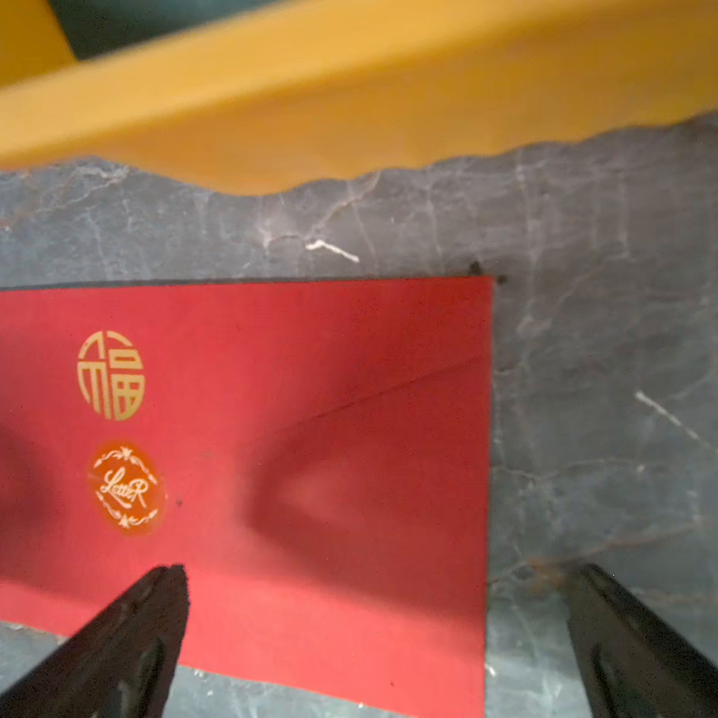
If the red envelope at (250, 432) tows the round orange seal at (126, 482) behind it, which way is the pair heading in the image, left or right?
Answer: right
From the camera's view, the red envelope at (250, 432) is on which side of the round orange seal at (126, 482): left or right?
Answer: right
